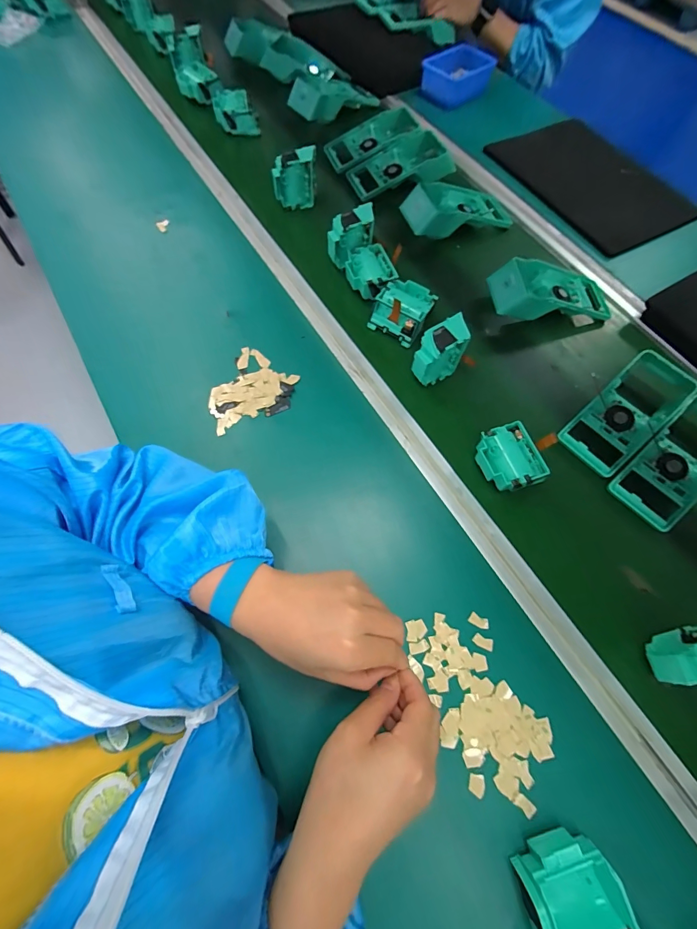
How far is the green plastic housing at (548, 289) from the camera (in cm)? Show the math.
Edges: (488, 290), (601, 292)
True size ≈ 17.2 cm
Apparent size = √((601 − 488)² + (292 − 290)²) = 113 px
Focal length ≈ 380 px
Distance = focal length × true size / apparent size = 380 × 17.2 / 113 = 57.8 cm
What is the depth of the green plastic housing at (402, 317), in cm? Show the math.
Edges: (413, 281), (386, 333)
True size ≈ 8.5 cm
Apparent size = √((413 − 386)² + (333 − 281)²) = 59 px
Distance = focal length × true size / apparent size = 380 × 8.5 / 59 = 54.7 cm
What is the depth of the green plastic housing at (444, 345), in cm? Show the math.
Edges: (461, 312), (425, 386)
True size ≈ 10.9 cm
Apparent size = √((461 − 425)² + (386 − 312)²) = 82 px
Distance = focal length × true size / apparent size = 380 × 10.9 / 82 = 50.5 cm
